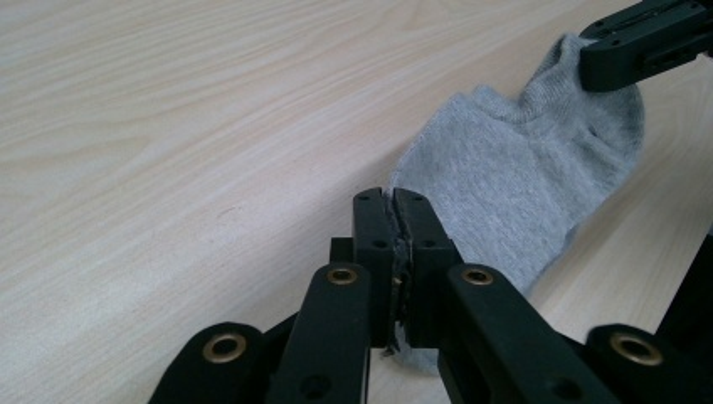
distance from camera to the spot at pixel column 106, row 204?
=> 16.5cm.
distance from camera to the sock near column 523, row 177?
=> 16.0cm.
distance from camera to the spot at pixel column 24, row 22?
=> 21.3cm.
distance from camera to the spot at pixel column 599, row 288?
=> 18.9cm.
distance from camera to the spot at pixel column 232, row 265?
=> 16.1cm.
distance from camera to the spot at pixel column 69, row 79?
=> 19.8cm.
